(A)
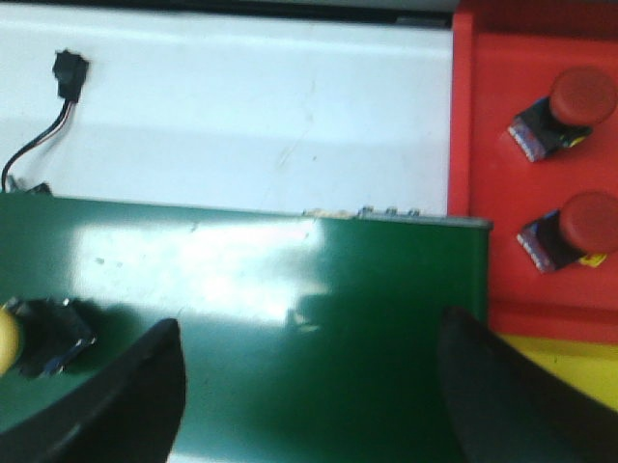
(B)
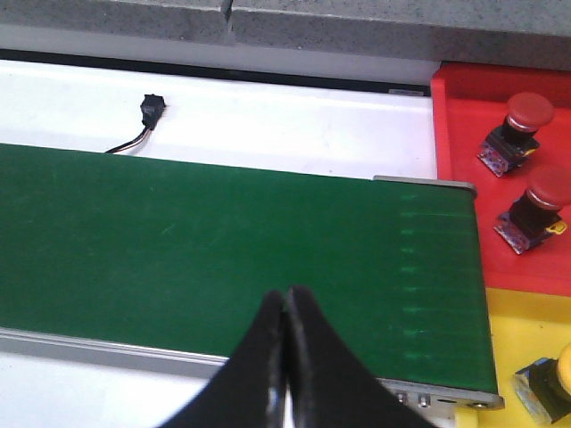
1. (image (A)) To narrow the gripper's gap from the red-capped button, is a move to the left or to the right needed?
right
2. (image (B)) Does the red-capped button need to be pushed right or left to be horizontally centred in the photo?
left
